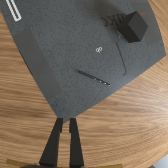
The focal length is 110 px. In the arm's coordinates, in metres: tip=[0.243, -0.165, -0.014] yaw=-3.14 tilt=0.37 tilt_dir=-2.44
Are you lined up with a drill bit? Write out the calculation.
Drill bit: at (93, 77)
Spot straight below the gripper: (64, 115)
Error right in the image ≈ 0.039 m
Error up in the image ≈ 0.053 m
Image right, in the arm's axes = (cos(yaw), sin(yaw)) = (cos(-3.14), sin(-3.14)) = (-1.000, -0.002)
Image up, in the arm's axes = (-sin(yaw), cos(yaw)) = (0.002, -1.000)
Move = error right · image right + error up · image up = 0.039 · (-1.000, -0.002) + 0.053 · (0.002, -1.000) = (-0.039, -0.053) m
Target = tip + move = (0.243, -0.165) + (-0.039, -0.053) = (0.204, -0.218) m
Distance to move = √((-0.039)² + (-0.053)²) = 0.066 m
Lined up (within 0.02 m)? 0.066 ≥ 0.02, so no
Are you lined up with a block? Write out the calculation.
Block: at (132, 27)
Spot straight below the gripper: (64, 115)
Error right in the image ≈ 0.090 m
Error up in the image ≈ 0.129 m
Image right, in the arm's axes = (cos(yaw), sin(yaw)) = (cos(-3.14), sin(-3.14)) = (-1.000, -0.002)
Image up, in the arm's axes = (-sin(yaw), cos(yaw)) = (0.002, -1.000)
Move = error right · image right + error up · image up = 0.090 · (-1.000, -0.002) + 0.129 · (0.002, -1.000) = (-0.090, -0.129) m
Target = tip + move = (0.243, -0.165) + (-0.090, -0.129) = (0.153, -0.294) m
Distance to move = √((-0.090)² + (-0.129)²) = 0.157 m
Lined up (within 0.02 m)? 0.157 ≥ 0.02, so no
